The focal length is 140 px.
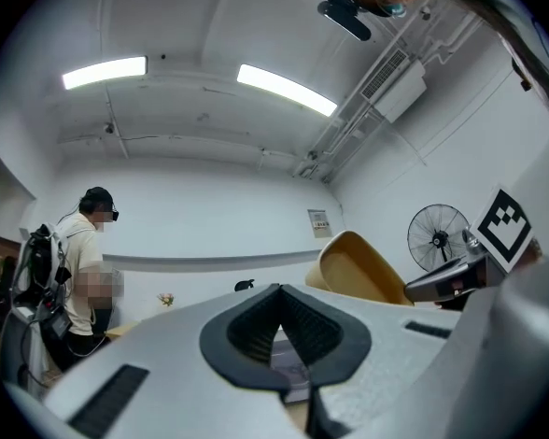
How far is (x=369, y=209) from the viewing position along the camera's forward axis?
2315mm

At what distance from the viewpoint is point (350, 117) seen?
1.967m

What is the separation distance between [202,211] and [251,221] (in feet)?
2.345

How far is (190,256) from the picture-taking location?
1541 millimetres

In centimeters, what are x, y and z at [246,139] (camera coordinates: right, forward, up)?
(-48.2, 213.5, 132.8)

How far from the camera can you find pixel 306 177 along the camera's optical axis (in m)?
3.034

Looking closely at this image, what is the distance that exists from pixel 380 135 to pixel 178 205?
11.775ft

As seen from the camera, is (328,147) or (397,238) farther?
(328,147)

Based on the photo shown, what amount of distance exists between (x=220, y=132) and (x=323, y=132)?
1.663 meters

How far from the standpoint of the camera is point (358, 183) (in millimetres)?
2520

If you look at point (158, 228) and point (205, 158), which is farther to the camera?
point (205, 158)

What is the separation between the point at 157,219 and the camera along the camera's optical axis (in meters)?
1.539

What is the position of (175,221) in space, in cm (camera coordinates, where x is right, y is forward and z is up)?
(-128.0, 163.1, -3.3)

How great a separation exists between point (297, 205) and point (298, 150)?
109.1 centimetres

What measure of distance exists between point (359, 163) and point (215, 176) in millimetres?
2765

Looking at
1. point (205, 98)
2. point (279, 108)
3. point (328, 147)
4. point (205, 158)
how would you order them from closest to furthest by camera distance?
point (205, 98), point (279, 108), point (205, 158), point (328, 147)

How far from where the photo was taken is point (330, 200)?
9.979 ft

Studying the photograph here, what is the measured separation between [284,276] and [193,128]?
2.678 m

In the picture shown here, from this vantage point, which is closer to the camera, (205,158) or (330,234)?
(205,158)

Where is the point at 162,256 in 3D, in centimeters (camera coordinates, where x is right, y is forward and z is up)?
(-132.5, 140.5, -43.8)

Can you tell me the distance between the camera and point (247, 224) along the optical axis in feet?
6.618

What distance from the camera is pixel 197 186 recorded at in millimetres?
1952

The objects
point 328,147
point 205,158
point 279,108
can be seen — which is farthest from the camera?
point 328,147
